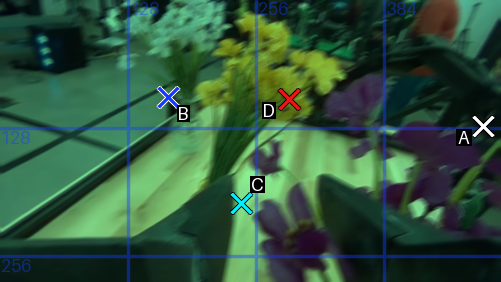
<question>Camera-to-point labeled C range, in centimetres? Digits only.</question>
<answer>48.0</answer>
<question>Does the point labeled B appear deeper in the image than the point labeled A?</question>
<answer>Yes</answer>
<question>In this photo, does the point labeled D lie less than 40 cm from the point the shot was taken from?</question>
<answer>Yes</answer>
